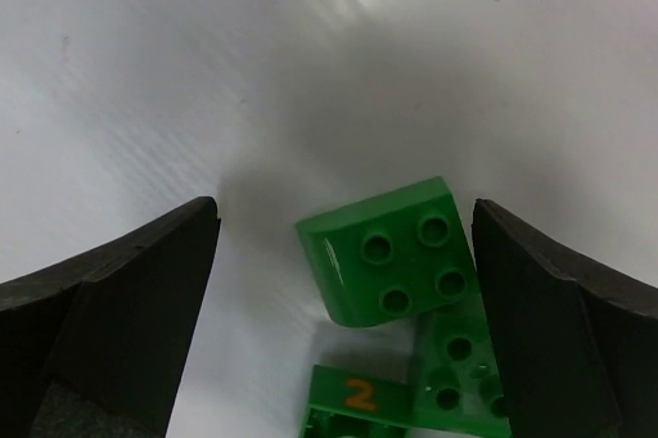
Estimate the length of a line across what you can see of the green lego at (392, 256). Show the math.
True size ≈ 4.4 cm
Opposite edges: (316, 281), (463, 234)
Apparent size = √((463 - 316)² + (281 - 234)²) = 154 px
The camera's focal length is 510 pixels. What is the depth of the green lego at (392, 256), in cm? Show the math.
Depth = focal length × true size / apparent size = 510 × 4.4 / 154 = 14.6 cm
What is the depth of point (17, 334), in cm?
6.5
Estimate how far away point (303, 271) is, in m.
0.159
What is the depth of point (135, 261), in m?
0.097
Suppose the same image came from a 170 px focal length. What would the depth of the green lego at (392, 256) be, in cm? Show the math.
Depth = focal length × true size / apparent size = 170 × 4.4 / 154 = 4.9 cm
